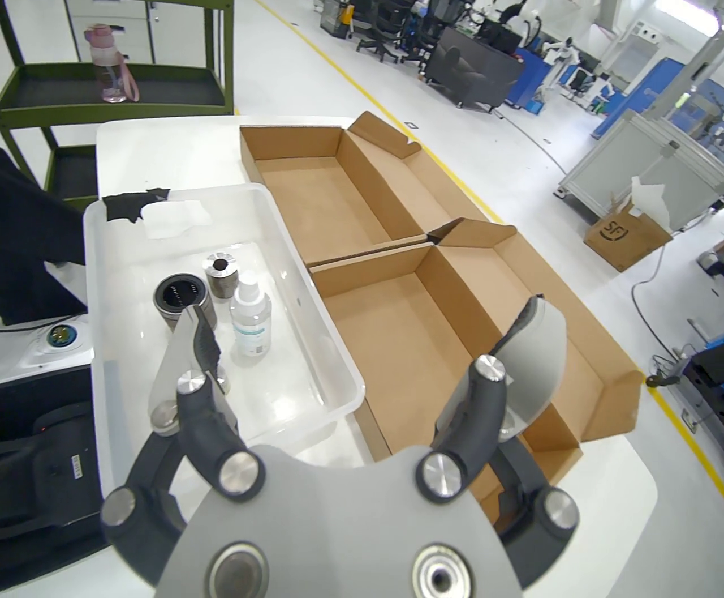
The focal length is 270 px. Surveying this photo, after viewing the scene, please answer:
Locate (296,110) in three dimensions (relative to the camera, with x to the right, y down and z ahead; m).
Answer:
(-0.403, -1.223, 1.860)

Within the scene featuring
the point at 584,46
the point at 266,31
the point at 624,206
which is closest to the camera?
the point at 624,206

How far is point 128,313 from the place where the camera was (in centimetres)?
31.5

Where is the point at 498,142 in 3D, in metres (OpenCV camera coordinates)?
(1.443, -1.425, 2.620)

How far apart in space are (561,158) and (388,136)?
11.319 ft

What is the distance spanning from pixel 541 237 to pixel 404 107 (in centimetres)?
168.9

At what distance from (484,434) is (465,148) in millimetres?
2705

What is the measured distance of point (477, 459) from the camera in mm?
63

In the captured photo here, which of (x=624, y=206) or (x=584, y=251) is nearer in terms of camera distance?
(x=624, y=206)

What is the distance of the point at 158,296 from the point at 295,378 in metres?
0.173

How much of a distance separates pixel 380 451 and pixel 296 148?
0.545m

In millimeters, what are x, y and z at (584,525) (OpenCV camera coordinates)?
(295, 305, 303)

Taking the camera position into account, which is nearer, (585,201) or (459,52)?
(585,201)

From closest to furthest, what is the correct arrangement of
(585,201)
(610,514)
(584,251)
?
1. (610,514)
2. (584,251)
3. (585,201)

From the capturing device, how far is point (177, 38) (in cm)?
129.5

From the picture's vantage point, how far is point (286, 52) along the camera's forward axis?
2.450m

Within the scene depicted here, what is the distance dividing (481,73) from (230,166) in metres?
3.271

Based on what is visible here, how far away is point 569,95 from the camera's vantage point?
16.582 ft

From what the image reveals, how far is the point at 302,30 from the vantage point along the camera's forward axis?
298.9 centimetres

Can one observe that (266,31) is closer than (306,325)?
No

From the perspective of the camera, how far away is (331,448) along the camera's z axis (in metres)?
0.294

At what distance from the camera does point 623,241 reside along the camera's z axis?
68.74 inches

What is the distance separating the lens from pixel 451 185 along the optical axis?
0.625 meters
